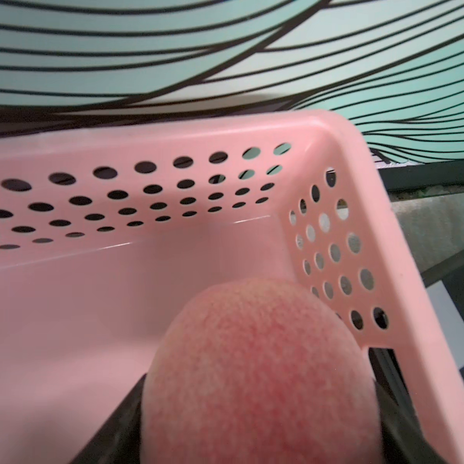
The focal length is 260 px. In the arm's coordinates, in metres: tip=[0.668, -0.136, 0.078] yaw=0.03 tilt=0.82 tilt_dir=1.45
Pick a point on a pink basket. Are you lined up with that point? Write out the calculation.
Pink basket: pixel (57, 239)
Where the gripper would land if lowered vertically: (252, 383)
Gap right in the image ≈ -0.095 m
Gap up in the image ≈ 0.059 m
Image right, in the arm's axes = (cos(yaw), sin(yaw)) = (cos(0.03), sin(0.03)) = (1.000, 0.030)
Image up, in the arm's axes = (-sin(yaw), cos(yaw)) = (-0.030, 1.000)
Move = gap right · image right + gap up · image up = -0.095 · (1.000, 0.030) + 0.059 · (-0.030, 1.000) = (-0.097, 0.056) m
Target = tip + move = (0.668, -0.136) + (-0.097, 0.056) = (0.571, -0.080) m
Distance to move = √((-0.097)² + 0.056²) = 0.112 m
Lined up (within 0.02 m)? 0.112 ≥ 0.02, so no
